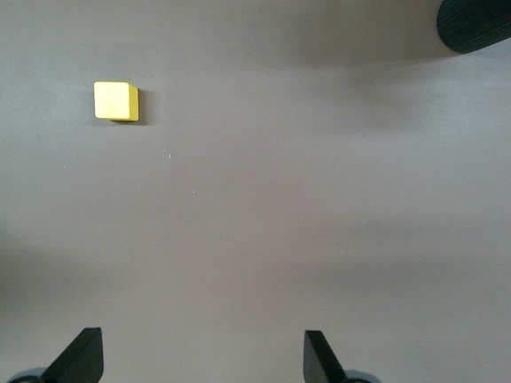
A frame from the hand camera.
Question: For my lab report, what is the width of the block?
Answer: Roughly 0.063 meters

